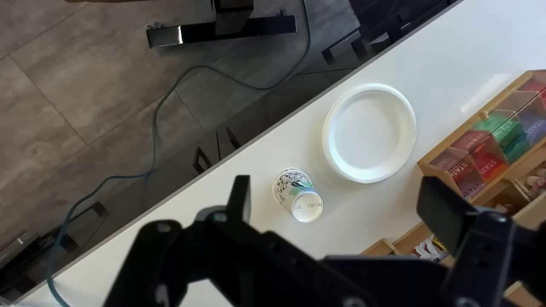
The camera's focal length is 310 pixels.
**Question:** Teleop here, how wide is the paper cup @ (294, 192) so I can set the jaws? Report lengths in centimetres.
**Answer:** Around 7.4 centimetres

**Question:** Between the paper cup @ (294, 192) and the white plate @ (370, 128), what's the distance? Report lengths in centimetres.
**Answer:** Around 24.9 centimetres

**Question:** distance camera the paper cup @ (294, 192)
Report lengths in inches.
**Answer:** Around 23.6 inches

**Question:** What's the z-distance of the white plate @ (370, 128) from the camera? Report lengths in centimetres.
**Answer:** Around 71.2 centimetres

